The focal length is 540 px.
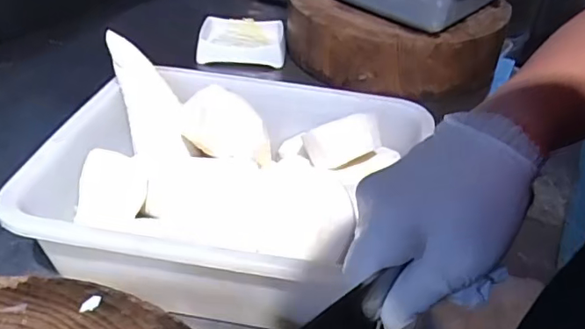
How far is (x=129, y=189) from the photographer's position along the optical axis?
0.611 metres

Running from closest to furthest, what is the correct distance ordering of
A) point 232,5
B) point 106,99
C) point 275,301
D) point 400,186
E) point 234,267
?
point 400,186, point 234,267, point 275,301, point 106,99, point 232,5

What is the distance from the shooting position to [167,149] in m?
0.627

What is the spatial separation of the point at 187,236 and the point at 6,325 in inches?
8.77

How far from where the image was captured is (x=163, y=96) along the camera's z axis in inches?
25.56

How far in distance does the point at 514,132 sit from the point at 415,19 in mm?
620

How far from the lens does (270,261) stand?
0.432 meters

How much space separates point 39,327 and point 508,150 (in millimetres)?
349

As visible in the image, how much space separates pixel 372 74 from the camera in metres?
0.853

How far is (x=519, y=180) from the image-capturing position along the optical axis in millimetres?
262

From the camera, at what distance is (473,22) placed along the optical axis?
88.5 cm

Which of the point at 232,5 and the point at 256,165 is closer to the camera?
the point at 256,165

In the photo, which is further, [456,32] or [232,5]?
[232,5]

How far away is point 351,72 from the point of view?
87.0 cm

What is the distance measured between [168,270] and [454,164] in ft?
0.986

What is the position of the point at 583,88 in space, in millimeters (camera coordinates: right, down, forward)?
(163, -43, 296)

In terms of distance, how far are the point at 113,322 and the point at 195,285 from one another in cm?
9.2

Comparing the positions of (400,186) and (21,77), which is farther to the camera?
(21,77)

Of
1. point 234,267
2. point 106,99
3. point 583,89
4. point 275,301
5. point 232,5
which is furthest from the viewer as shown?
point 232,5

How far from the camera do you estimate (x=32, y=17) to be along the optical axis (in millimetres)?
1464

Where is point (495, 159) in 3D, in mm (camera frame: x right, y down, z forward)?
(100, -3, 263)

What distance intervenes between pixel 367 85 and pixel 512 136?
0.613 meters

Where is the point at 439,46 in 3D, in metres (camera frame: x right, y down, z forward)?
(0.227, -0.182, 0.827)
